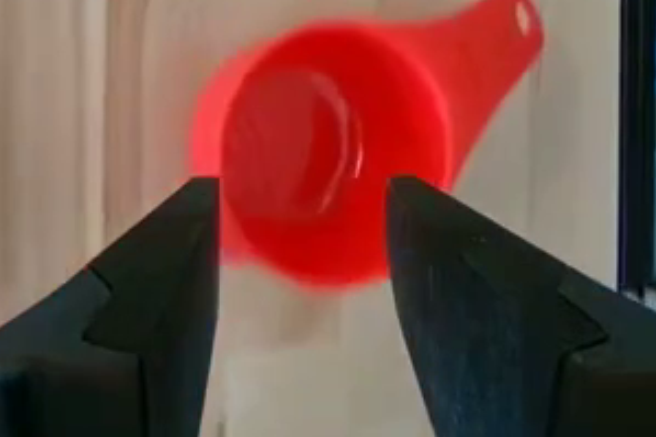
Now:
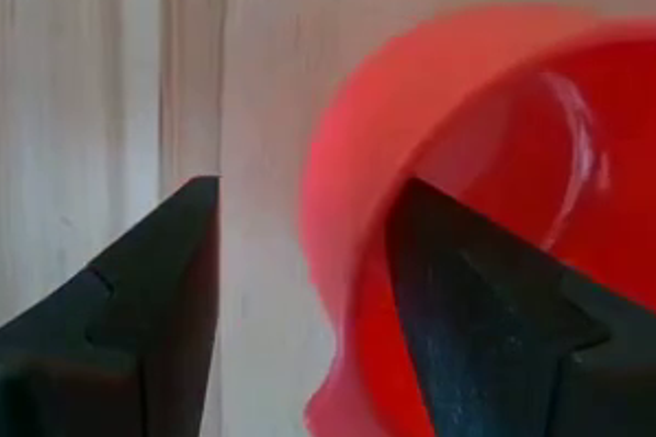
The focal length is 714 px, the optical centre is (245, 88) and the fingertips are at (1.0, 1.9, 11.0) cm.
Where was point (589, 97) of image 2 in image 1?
[344, 96]
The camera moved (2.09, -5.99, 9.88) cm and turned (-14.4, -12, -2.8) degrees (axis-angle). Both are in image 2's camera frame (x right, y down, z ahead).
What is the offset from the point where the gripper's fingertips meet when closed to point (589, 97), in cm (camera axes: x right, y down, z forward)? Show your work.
Match in image 1: (344, 96)
Lens distortion: small
Corrected for the turn = (344, 96) rotated by (14.4, 12, 2.8) degrees = (514, -83)
Shift in y = -83 − 97 = -180 px
Pixels from centre = -83 − 88 = -171 px
Depth = (focal length × move down − pixels from centre × move ahead) ÷ shift = (714 × (-5.99) − (-171) × 9.88) ÷ (-180) = (-4276.86 − (-1689.48)) ÷ (-180) = -2587.38 ÷ (-180) = 14.4 cm
Right of the camera = (x − centre x) × depth ÷ focal length = (589 − 245) × 14.4 ÷ 714 = 6.9 cm
Down from the camera = (y − centre y) × depth ÷ focal length = (97 − 88) × 14.4 ÷ 714 = 0.2 cm
From the fingertips = (right, down, depth) − fingertips = (6.9, 0.2, 14.4) − (1.0, 1.9, 11.0) = (5.9, -1.7, 3.4) cm
Between the fingers? no
